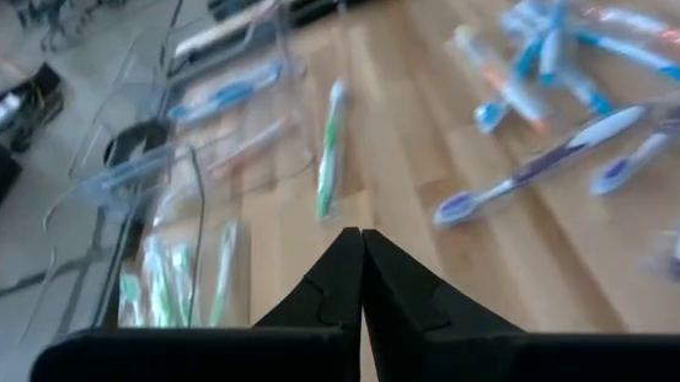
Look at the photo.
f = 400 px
The picture puts the point at (71, 47) at a depth of 183.7 inches.
The distance from the camera to the point at (380, 210) is 13.9 inches.
Of the two, the point at (218, 66) and the point at (565, 243), the farther is the point at (218, 66).
Seen from the camera, the point at (631, 342) lies at a depth of 1.4 inches.
Subtracting the depth of the point at (672, 281) from that of the point at (7, 328) gives 67.5 inches.
The point at (380, 210) lies at a distance from the point at (71, 47) of about 225.1 inches.
